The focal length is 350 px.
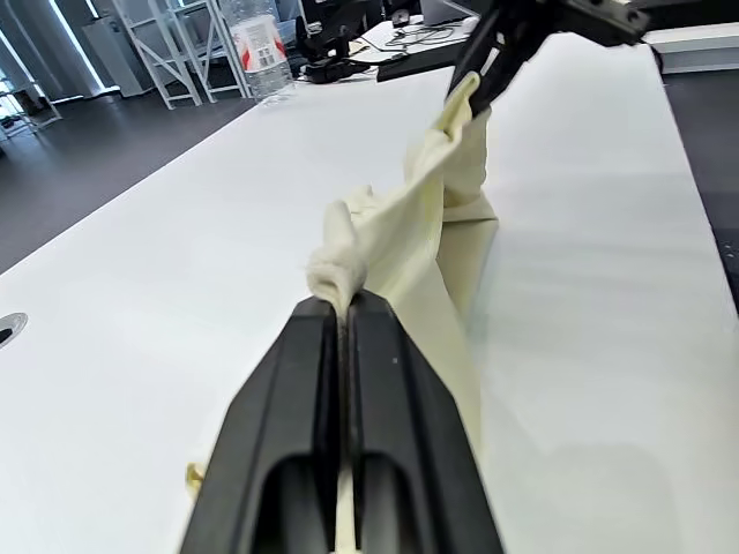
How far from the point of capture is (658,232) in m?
0.272

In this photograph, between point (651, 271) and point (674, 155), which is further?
point (674, 155)

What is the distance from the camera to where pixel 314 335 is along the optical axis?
2.75 inches

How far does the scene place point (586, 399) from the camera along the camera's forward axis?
0.646 feet

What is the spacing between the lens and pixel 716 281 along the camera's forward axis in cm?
23.0

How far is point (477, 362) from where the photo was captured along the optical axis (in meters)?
0.225

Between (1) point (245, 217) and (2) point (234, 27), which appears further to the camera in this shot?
(2) point (234, 27)

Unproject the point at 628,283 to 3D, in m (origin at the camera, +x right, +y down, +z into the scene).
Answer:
(0.183, -0.007, 0.245)

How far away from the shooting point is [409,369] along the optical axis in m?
0.065

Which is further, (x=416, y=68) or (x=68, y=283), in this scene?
(x=416, y=68)

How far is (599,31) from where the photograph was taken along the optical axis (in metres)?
0.194

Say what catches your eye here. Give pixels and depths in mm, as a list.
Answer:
- cloth [335, 263]: 88 mm

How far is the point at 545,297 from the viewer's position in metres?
0.251

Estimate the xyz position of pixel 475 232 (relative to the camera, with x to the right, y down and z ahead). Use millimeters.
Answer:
(94, -53, 305)

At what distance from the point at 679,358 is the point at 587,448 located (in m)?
0.082

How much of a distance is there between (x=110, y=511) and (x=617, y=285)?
1.182 feet

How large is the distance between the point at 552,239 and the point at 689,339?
0.383ft
